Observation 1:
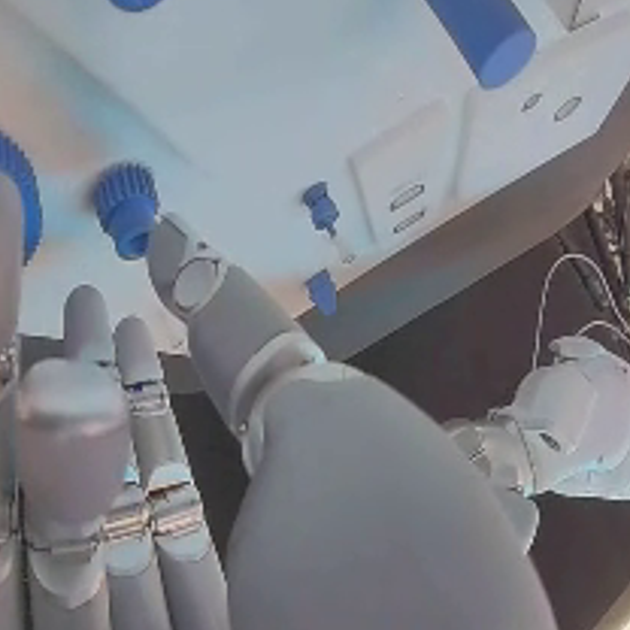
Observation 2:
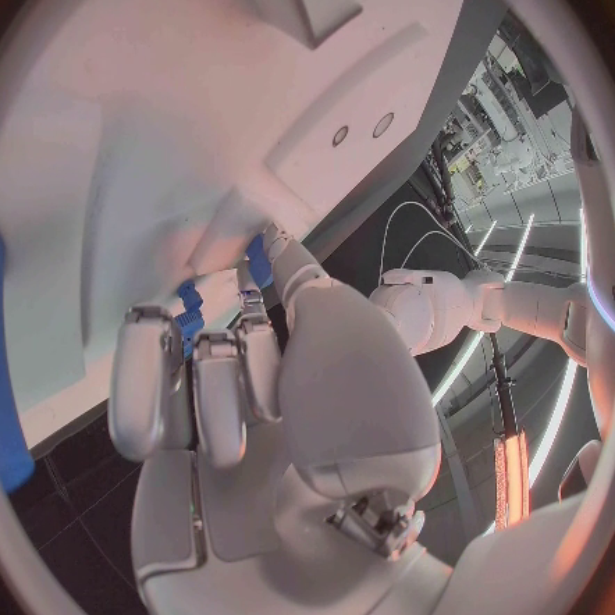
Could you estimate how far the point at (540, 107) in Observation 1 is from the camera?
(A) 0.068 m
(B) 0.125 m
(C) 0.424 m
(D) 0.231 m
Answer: (D) 0.231 m
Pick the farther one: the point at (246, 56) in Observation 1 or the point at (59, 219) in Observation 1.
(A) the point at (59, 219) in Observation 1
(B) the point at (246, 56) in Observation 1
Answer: (A) the point at (59, 219) in Observation 1
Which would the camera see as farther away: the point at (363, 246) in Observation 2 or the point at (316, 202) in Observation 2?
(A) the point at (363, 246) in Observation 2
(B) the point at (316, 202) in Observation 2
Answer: (A) the point at (363, 246) in Observation 2
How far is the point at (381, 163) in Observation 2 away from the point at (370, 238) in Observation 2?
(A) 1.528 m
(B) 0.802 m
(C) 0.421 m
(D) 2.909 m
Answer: (C) 0.421 m
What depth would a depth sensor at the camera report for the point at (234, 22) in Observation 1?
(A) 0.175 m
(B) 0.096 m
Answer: (B) 0.096 m
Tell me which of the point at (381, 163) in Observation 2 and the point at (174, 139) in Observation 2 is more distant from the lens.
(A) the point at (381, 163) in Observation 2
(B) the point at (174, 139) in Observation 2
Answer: (A) the point at (381, 163) in Observation 2
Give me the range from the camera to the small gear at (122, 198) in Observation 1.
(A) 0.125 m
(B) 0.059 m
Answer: (A) 0.125 m
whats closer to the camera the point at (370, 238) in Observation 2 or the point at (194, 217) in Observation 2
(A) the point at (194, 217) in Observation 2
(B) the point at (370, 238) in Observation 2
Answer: (A) the point at (194, 217) in Observation 2
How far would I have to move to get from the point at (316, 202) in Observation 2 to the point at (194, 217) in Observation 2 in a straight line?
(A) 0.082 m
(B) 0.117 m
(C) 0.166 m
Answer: (B) 0.117 m
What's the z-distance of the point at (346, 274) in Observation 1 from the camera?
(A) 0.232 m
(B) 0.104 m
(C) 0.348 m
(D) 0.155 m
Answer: (C) 0.348 m
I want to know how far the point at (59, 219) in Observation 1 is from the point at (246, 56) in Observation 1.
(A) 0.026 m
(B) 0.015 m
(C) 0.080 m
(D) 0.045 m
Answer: (C) 0.080 m
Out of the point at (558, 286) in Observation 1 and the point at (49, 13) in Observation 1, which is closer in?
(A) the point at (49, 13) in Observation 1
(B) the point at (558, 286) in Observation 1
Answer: (A) the point at (49, 13) in Observation 1
